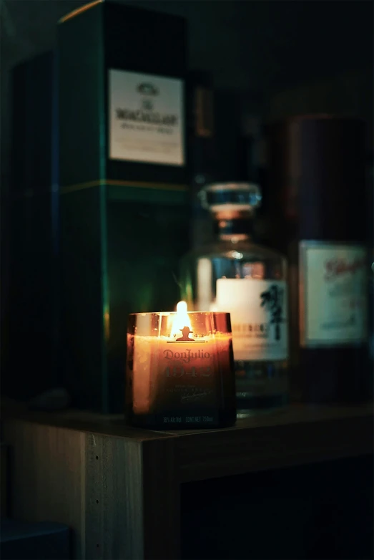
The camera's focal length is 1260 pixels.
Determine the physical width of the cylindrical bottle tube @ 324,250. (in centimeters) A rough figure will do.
My estimate is 8cm.
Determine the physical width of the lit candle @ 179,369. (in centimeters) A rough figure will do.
Looks like 9cm.
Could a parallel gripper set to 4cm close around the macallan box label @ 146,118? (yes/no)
No
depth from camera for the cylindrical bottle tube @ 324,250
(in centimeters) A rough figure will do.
About 126cm.
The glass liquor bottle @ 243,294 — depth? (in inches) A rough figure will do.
Its depth is about 46in.
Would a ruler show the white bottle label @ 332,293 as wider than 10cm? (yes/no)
No
